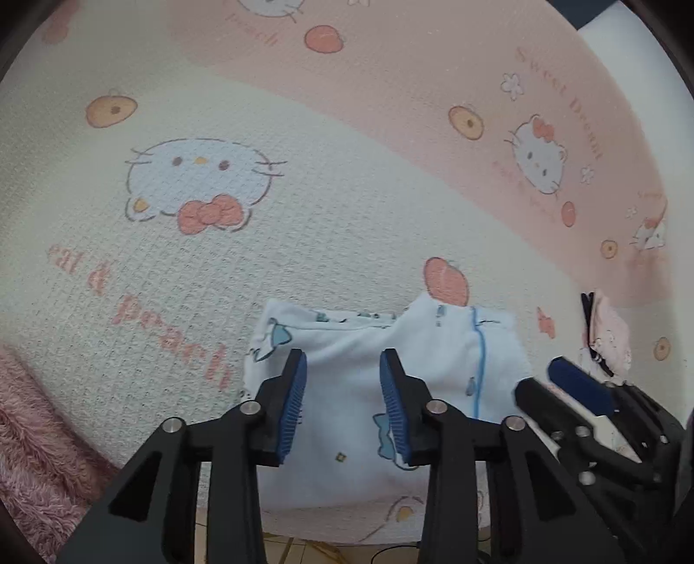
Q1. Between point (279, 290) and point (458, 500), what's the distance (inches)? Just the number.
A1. 5.7

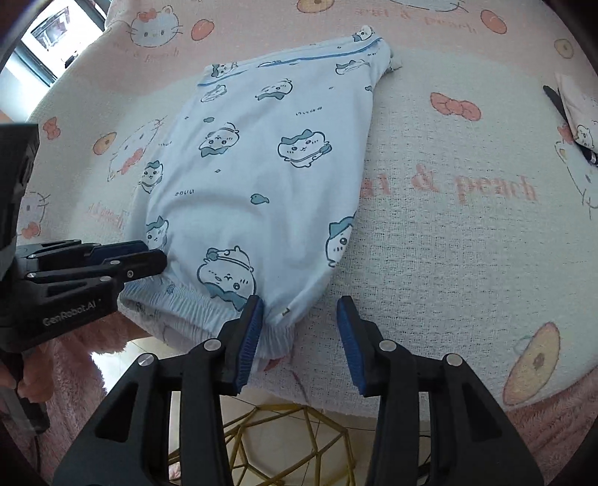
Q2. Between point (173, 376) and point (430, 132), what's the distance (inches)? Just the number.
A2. 8.7

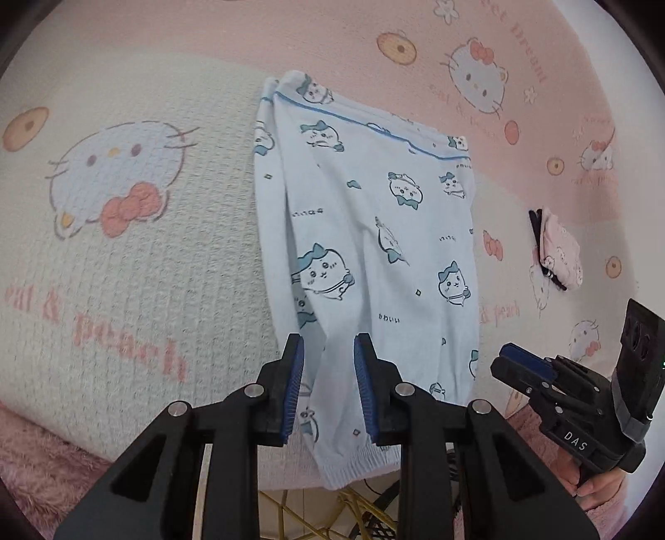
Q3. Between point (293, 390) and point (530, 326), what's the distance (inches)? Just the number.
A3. 16.1

